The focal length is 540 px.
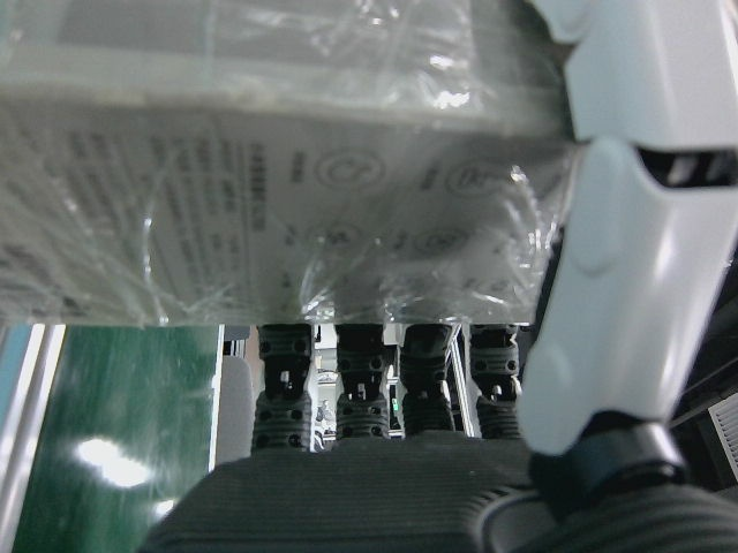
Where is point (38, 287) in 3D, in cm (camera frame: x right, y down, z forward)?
(-6.7, 0.1, 10.8)

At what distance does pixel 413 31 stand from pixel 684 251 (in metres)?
0.048

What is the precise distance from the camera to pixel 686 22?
6.6 centimetres

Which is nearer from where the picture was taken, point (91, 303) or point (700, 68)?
point (700, 68)

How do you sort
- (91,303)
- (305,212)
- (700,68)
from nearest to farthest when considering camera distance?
(700,68) < (305,212) < (91,303)

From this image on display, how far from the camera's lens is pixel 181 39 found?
2.76 inches

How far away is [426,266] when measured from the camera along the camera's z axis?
4.59 inches

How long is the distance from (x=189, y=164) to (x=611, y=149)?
5.8cm

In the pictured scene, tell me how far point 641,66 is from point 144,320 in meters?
0.114

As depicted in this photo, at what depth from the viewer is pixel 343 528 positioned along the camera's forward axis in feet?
0.237

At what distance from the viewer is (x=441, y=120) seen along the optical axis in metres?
0.076

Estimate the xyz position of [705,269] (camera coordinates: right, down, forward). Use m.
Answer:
(0.041, -0.001, 0.066)

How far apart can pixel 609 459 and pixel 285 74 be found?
65mm

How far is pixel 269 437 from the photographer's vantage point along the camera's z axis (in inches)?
6.38

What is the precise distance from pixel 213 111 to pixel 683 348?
6.7 centimetres

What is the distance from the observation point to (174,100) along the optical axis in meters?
0.068

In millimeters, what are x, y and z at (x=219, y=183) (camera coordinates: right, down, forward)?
(-24, -15, 84)

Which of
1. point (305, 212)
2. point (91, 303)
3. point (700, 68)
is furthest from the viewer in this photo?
point (91, 303)

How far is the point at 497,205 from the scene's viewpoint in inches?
3.76

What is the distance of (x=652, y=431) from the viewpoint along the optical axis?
0.068 meters

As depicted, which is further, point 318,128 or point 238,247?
point 238,247

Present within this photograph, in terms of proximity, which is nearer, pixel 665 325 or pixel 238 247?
pixel 665 325

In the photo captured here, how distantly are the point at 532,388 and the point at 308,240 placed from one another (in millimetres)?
50
